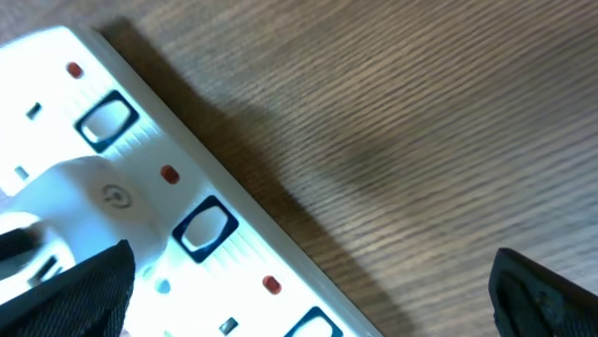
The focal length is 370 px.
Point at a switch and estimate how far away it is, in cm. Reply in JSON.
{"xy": [205, 228], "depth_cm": 13.4}
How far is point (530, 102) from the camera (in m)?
0.127
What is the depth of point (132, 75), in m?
0.150
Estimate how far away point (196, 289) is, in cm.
13.6
